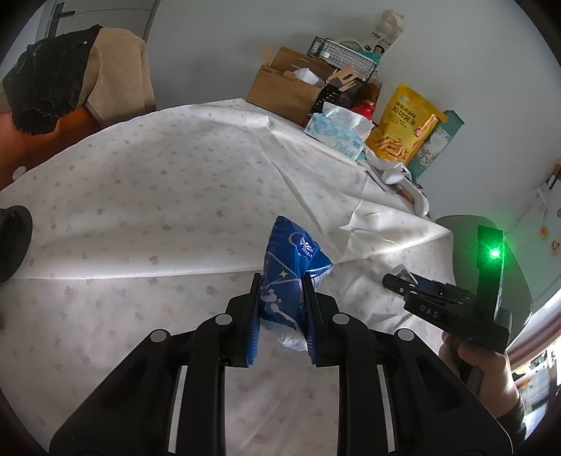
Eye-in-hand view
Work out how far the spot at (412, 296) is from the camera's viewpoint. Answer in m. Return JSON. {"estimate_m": 0.17}
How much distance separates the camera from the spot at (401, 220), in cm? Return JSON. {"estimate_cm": 35}
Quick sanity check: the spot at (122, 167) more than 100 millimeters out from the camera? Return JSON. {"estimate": true}
